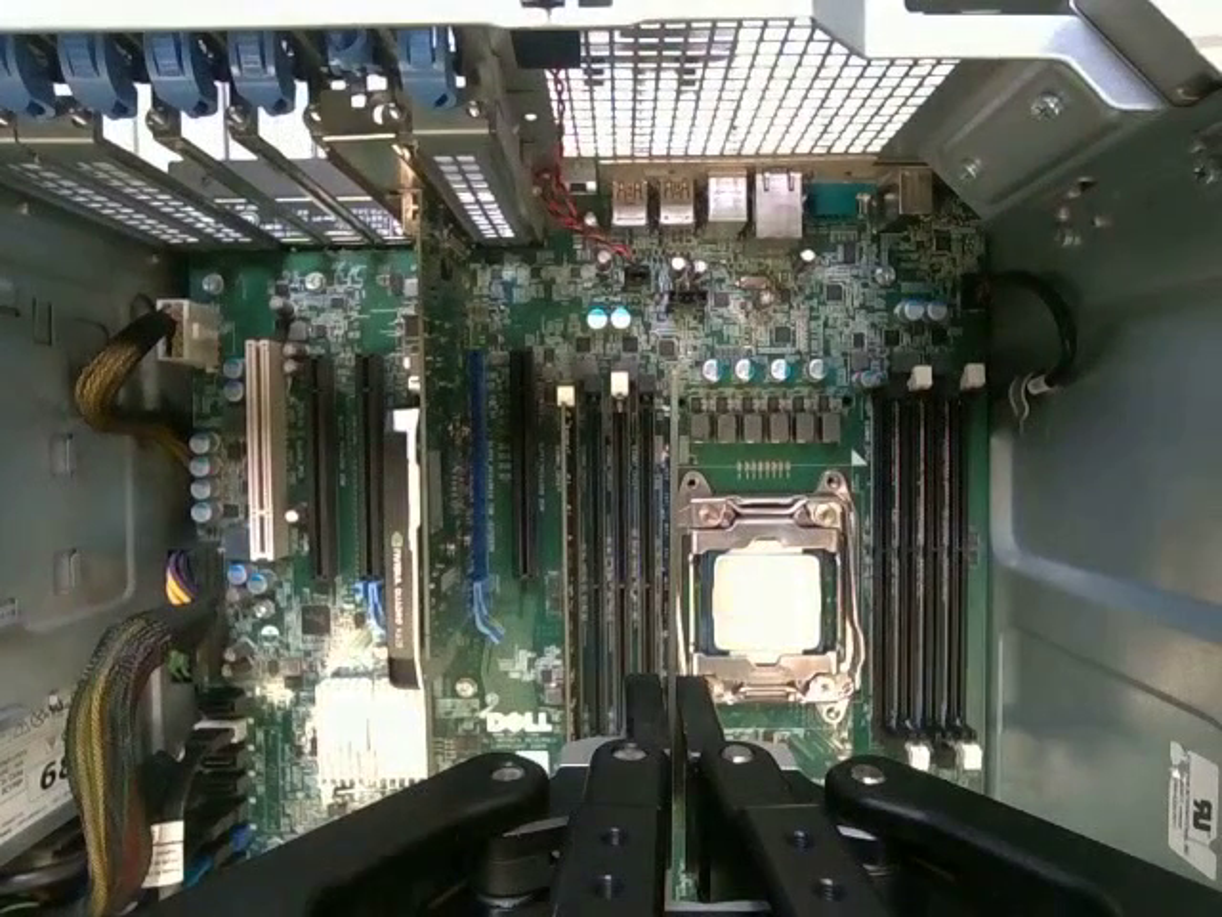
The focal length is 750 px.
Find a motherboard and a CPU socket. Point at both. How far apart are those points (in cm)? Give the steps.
Motherboard: at (503, 482), depth ~ 30.4 cm
CPU socket: at (770, 616), depth ~ 29.7 cm
Offset in the image plane ~ 11.9 cm
Depth offset = 30.4 - 29.7 = 0.7 cm
Total distance = sqrt(offset in the image plane**2 + depth offset**2) = sqrt(11.9**2 + 0.7**2) = 11.9 cm
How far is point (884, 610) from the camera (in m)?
0.301
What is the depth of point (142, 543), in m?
0.282
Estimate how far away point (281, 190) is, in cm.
23.8
